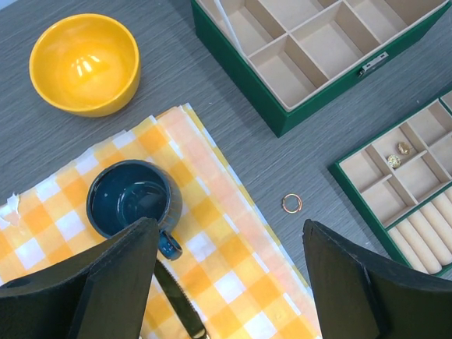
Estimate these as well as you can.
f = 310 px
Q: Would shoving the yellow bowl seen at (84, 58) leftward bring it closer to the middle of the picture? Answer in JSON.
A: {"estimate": "no"}
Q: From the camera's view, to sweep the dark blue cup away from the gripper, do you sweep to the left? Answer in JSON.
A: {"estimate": "yes"}
